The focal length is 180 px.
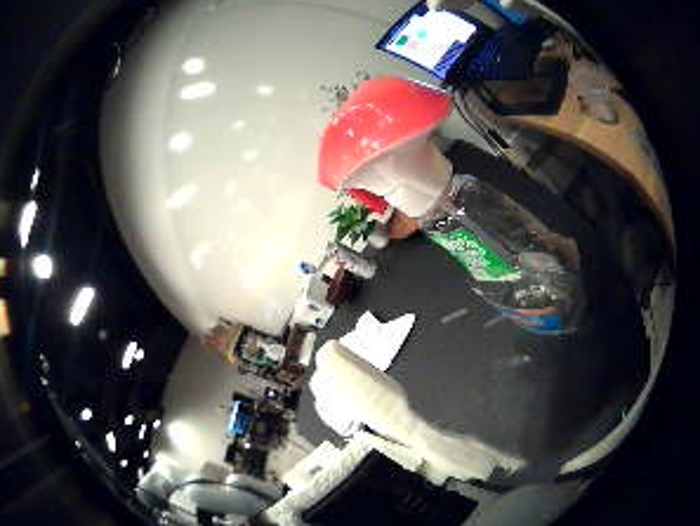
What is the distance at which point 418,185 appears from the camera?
2.65 inches

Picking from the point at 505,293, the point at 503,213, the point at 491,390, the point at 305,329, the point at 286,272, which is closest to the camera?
the point at 503,213

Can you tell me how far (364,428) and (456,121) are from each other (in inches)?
38.65

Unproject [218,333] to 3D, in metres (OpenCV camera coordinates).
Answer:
(-1.849, 0.987, 2.031)

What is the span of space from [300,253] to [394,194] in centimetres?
106.7

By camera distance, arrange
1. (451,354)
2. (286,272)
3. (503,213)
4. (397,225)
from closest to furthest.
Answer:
(503,213) < (451,354) < (397,225) < (286,272)

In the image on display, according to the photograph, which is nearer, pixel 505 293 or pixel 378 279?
pixel 505 293

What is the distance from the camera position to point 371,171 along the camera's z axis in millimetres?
66

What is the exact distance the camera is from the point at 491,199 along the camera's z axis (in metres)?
0.067

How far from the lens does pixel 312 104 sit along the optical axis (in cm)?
52.1

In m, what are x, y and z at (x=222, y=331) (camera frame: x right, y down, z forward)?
(-1.784, 0.955, 2.067)

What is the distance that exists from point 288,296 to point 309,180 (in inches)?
38.40

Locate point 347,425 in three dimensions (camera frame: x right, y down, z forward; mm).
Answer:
(-6, 376, 319)

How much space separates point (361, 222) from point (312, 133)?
43.2 centimetres

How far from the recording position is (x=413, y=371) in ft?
0.958

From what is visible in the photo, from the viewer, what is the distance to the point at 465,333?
0.784 feet

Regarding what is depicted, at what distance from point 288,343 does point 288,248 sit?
1.024 meters

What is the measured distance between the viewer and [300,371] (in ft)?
4.903

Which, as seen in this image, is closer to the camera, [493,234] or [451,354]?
[493,234]

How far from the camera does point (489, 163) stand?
0.322 metres

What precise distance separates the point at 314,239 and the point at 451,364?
894 millimetres

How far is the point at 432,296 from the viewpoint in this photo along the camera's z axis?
1.144 ft

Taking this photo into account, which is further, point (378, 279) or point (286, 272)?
point (286, 272)
